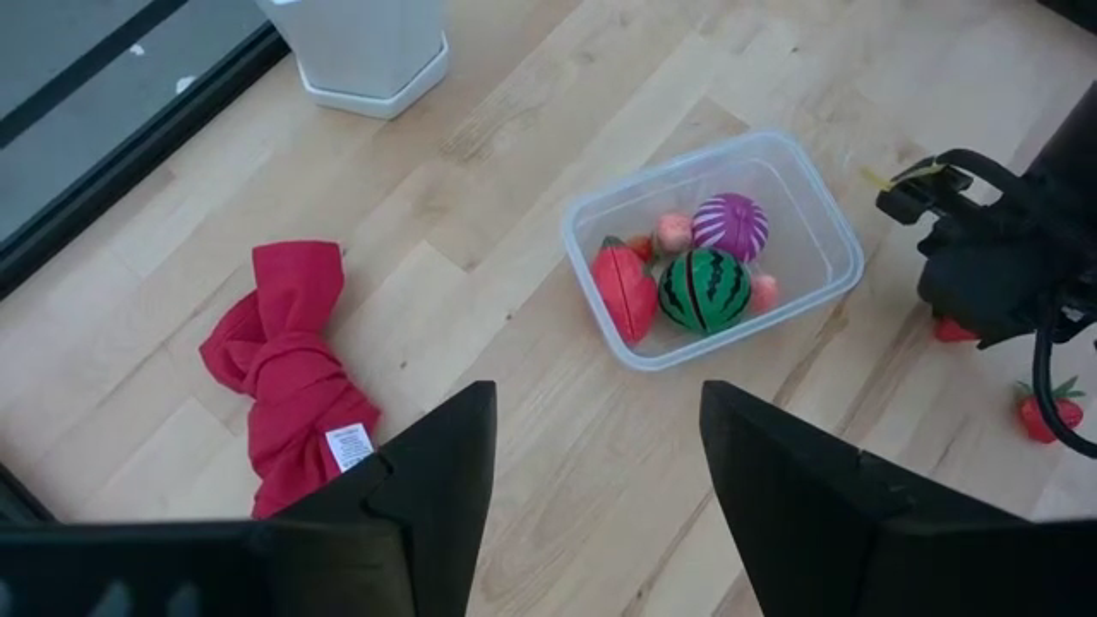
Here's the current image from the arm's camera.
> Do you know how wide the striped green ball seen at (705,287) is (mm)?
59 mm
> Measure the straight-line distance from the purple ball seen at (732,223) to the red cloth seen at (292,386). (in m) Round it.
0.32 m
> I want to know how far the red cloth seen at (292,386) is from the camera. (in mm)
347 mm
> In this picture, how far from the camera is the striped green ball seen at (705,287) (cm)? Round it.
36 cm
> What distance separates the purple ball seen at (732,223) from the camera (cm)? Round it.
40 cm
